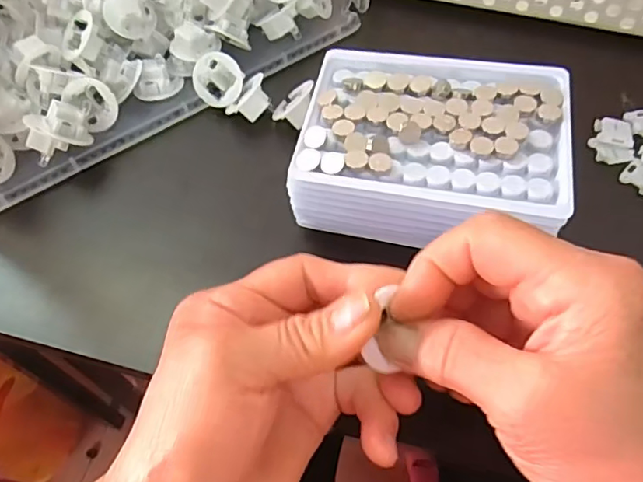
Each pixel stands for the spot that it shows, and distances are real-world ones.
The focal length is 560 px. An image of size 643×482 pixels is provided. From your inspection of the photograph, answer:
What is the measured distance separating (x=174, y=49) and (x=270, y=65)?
64 mm

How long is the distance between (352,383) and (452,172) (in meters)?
0.110

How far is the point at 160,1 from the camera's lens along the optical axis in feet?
1.210

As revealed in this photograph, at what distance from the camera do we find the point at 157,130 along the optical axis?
1.185ft

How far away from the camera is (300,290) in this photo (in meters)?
0.231

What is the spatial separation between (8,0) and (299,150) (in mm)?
234

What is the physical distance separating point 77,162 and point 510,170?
253mm

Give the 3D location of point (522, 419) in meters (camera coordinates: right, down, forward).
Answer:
(0.059, 0.052, 0.164)

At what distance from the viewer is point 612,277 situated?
164 mm

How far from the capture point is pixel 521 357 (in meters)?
0.173

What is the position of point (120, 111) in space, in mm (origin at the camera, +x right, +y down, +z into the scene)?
(-129, -83, 358)

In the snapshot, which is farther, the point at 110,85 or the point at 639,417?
the point at 110,85

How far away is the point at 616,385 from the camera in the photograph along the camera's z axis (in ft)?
0.517

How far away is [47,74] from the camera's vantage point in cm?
33.8

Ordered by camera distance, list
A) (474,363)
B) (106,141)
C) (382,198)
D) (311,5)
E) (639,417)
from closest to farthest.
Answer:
(639,417) < (474,363) < (382,198) < (106,141) < (311,5)

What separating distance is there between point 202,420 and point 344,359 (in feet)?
0.175

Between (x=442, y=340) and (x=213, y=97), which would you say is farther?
(x=213, y=97)

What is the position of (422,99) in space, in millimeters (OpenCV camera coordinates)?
(52, -74, 291)

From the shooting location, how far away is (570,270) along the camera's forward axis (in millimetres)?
171

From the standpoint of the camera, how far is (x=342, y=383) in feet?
0.785

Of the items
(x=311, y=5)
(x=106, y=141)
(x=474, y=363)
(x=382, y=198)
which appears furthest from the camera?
(x=311, y=5)

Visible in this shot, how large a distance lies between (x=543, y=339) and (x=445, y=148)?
0.125m

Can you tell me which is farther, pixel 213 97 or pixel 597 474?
pixel 213 97
